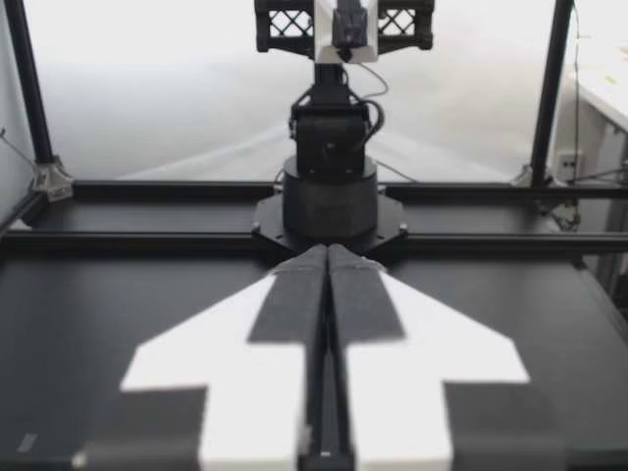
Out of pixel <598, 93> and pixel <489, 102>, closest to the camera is pixel <489, 102>.
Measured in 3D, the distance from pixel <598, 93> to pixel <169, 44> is 96.2 cm.
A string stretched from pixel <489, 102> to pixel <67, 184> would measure 65.5 cm.
